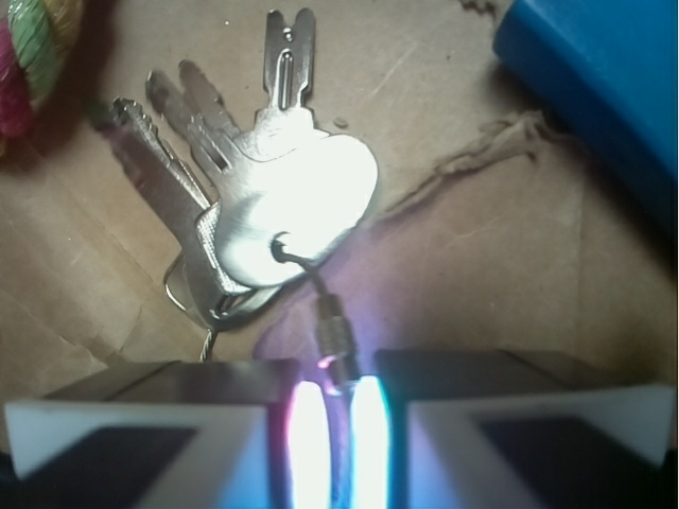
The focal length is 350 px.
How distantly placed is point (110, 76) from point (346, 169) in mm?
57

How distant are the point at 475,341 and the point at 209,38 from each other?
0.080 m

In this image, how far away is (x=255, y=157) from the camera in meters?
0.069

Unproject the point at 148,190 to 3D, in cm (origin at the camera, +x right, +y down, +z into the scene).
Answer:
(-3.8, -1.5, 7.4)

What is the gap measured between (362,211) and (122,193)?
0.053 m

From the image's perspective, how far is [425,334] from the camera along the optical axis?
0.067 meters

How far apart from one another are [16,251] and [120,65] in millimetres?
53

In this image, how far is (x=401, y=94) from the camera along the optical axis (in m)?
0.064

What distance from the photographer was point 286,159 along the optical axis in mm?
68

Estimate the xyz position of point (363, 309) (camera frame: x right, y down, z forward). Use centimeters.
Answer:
(0.8, 1.0, 6.9)

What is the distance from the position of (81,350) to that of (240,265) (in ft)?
0.160

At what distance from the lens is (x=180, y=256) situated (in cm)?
7.4

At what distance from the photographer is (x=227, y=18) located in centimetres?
6.7

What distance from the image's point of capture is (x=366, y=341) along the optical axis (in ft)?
0.223

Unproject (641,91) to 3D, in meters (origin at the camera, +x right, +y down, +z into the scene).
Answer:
(0.041, -0.022, 0.040)

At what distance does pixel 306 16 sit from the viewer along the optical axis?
0.212ft

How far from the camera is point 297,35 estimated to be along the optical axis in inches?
2.58

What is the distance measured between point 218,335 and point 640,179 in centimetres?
8.1
